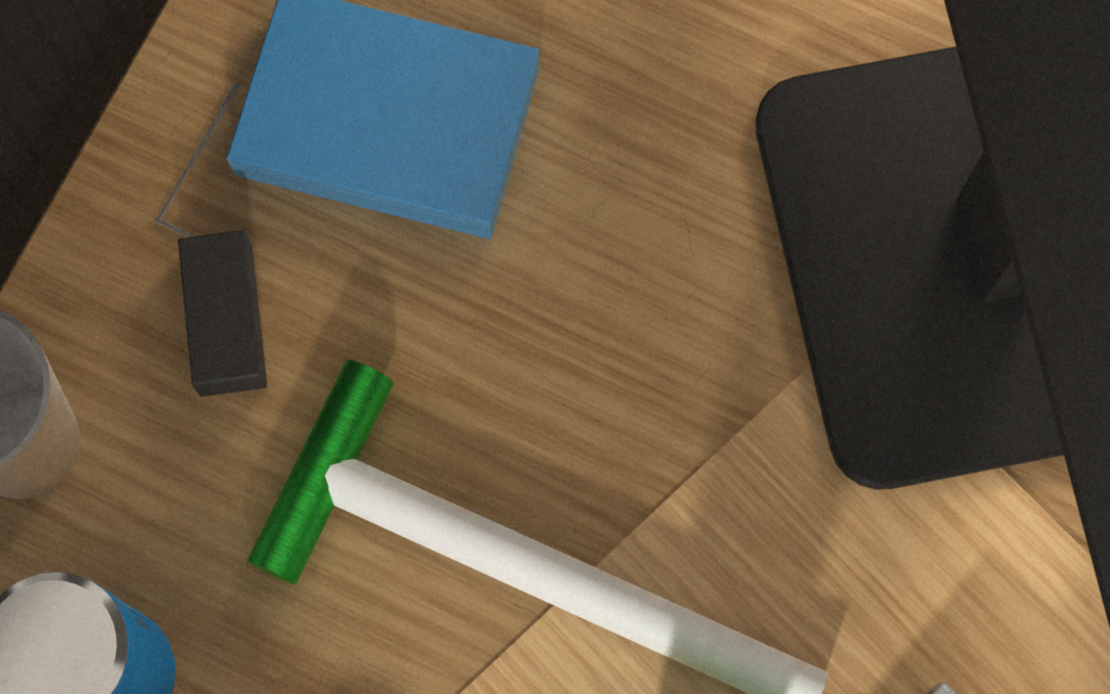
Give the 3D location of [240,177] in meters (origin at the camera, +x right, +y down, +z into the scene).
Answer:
(-0.163, -0.088, 1.067)

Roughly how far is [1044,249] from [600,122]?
280mm

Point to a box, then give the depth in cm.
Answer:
(385, 113), 104.6 cm

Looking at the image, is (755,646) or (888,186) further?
(888,186)

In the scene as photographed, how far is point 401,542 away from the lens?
1019 millimetres

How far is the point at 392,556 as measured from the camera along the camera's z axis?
3.338 ft

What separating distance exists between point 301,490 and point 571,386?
5.75 inches

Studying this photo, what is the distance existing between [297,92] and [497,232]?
12.4 cm

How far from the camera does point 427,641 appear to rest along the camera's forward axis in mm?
1007

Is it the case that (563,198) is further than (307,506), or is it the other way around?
(563,198)

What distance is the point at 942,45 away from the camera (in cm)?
108.4

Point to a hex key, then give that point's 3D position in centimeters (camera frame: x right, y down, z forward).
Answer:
(190, 166), at (-18.8, -9.3, 106.6)

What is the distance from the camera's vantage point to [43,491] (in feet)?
3.346

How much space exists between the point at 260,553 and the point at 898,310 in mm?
338

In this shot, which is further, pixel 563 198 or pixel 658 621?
pixel 563 198

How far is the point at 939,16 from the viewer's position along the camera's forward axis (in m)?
1.088

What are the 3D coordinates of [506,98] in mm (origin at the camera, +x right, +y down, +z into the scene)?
(-24, -126, 1048)

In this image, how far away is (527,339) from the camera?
1045 mm

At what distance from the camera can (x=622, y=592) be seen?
987mm
